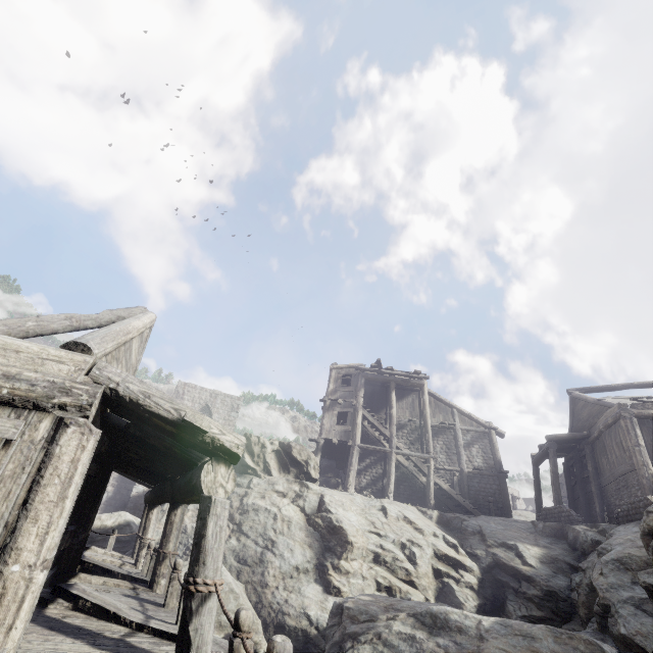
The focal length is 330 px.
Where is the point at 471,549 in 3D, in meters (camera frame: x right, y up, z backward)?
(6.51, -9.98, -14.61)

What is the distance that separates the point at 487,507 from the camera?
20.6 m

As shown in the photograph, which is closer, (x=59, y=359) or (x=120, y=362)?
(x=59, y=359)

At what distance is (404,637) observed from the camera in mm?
6395

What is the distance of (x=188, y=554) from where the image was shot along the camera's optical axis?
506 inches

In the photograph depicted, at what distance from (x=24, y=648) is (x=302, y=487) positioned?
12060mm

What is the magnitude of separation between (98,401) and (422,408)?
2078cm

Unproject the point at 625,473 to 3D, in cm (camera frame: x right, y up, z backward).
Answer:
(1456, -717, -1588)

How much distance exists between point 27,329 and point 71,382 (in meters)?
3.96

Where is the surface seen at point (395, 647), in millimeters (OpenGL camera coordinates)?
(1326, -6177, -6285)

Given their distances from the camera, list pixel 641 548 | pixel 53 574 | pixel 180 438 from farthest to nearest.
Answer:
pixel 641 548 → pixel 53 574 → pixel 180 438

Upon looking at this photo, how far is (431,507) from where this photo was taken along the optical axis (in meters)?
18.6

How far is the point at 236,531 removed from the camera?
1351cm

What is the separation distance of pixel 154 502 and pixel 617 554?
14.0 metres

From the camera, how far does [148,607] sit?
19.7ft

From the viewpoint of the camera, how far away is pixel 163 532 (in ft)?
25.4

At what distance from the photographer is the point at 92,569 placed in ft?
26.9

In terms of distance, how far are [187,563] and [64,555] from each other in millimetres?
6356

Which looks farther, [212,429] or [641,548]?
[641,548]

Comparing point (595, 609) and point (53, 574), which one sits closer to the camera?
point (53, 574)

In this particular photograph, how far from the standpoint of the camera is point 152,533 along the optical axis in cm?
1084

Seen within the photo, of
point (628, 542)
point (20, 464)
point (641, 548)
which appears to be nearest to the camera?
point (20, 464)

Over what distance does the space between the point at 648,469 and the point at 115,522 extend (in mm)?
26505
